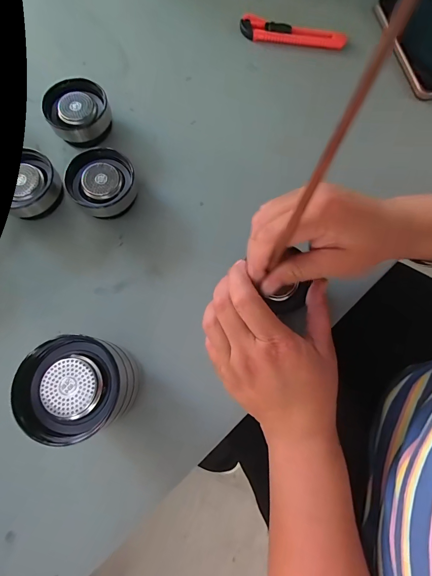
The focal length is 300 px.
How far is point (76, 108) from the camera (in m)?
0.327
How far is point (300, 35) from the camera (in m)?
0.388
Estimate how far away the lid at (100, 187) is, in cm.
31.8
